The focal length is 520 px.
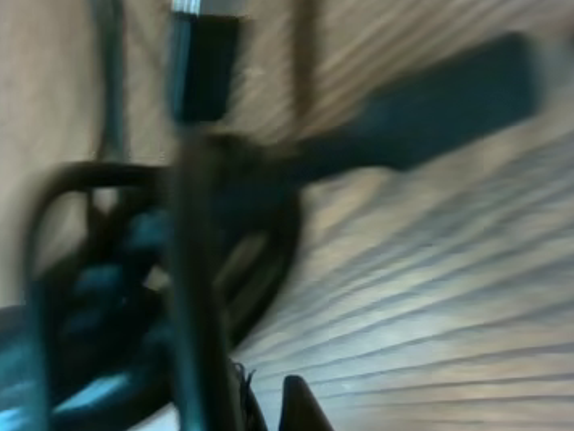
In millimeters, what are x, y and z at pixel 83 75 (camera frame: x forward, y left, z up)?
(234, 93, 64)

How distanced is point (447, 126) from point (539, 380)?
69mm

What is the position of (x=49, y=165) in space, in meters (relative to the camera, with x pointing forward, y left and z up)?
(0.351, 0.162, 0.034)

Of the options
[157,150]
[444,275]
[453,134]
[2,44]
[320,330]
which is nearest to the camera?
[453,134]

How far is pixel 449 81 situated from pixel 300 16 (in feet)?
0.135

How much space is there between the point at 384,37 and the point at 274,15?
3.3 centimetres

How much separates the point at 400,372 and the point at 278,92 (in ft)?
0.322

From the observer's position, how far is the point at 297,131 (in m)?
0.148

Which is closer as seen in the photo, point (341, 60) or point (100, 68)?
point (341, 60)

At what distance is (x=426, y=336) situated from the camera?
154 mm

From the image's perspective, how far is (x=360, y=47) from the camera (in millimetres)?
118

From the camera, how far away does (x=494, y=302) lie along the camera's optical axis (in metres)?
0.129

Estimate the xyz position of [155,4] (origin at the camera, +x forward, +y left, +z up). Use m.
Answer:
(0.166, 0.042, 0.068)

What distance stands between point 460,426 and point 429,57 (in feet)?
0.383

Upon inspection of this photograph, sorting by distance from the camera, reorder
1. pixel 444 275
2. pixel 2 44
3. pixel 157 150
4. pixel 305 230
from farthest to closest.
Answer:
pixel 2 44, pixel 157 150, pixel 305 230, pixel 444 275

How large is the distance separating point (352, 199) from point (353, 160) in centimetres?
1.3

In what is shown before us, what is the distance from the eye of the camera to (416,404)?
17.6 centimetres

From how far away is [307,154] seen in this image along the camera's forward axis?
0.145m

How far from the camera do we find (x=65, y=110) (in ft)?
0.899

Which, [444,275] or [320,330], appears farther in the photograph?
[320,330]

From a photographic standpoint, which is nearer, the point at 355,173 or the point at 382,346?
the point at 355,173

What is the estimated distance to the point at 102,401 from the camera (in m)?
0.120

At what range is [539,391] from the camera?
5.23 inches
